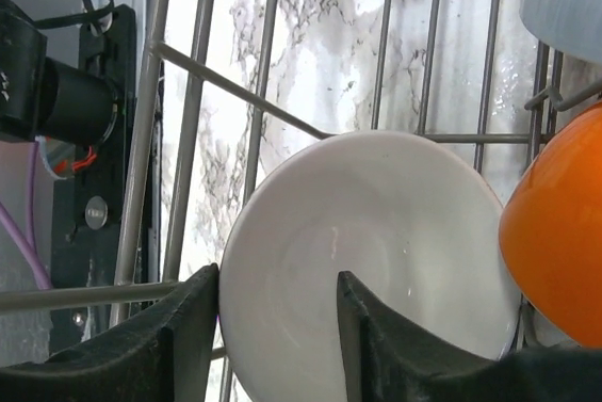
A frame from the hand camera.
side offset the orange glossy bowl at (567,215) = right 83 mm
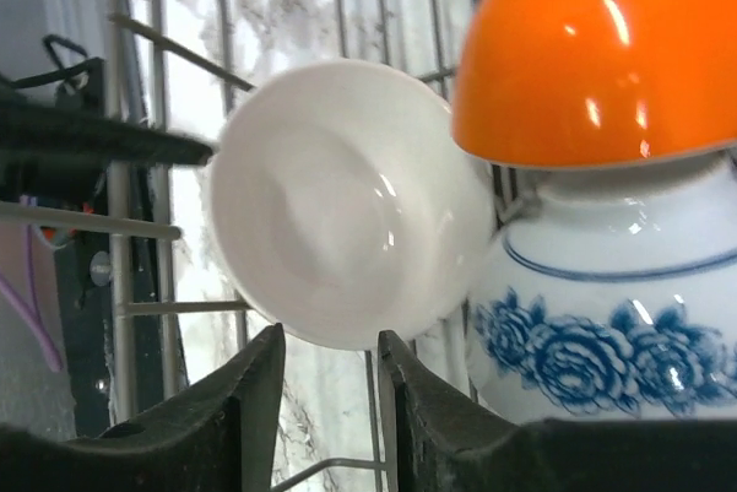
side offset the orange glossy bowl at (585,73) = right 69 mm
